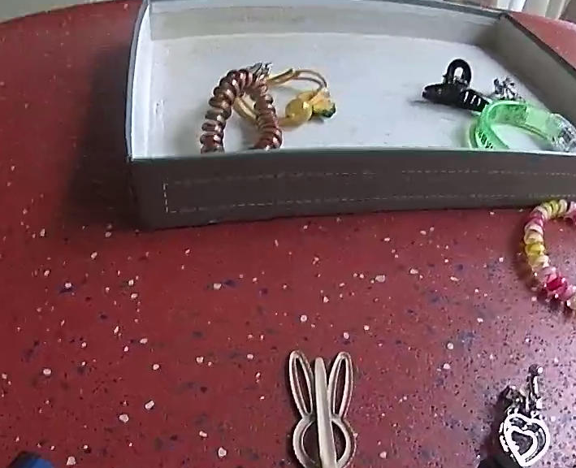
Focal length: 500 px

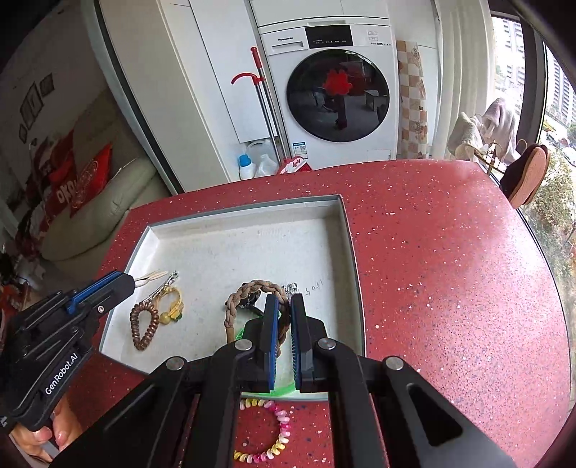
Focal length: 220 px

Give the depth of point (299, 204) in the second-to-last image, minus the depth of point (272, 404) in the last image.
2.2 in

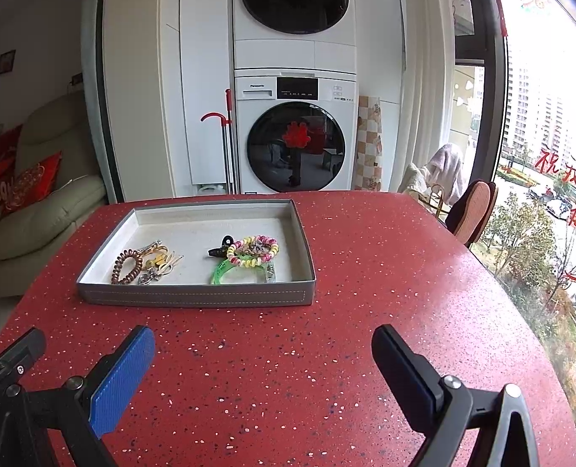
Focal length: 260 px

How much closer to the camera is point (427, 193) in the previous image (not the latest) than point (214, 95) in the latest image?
32.8 in

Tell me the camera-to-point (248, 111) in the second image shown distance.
38.1 in

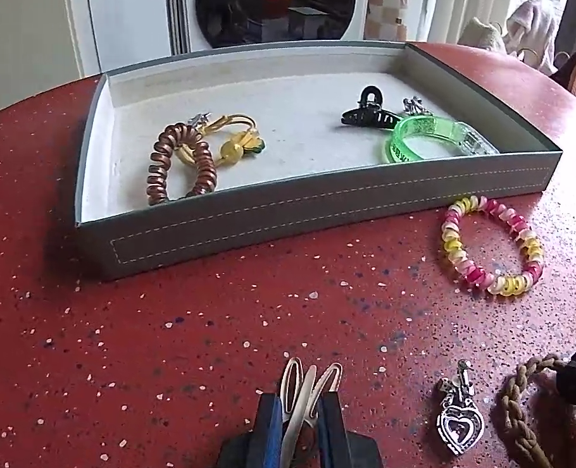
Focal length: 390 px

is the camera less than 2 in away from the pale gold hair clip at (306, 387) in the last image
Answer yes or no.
no

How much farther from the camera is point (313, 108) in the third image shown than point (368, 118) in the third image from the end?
9.7 in

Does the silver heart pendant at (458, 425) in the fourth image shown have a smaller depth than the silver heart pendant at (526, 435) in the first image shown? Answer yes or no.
yes

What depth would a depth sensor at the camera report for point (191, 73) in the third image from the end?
24.0 in

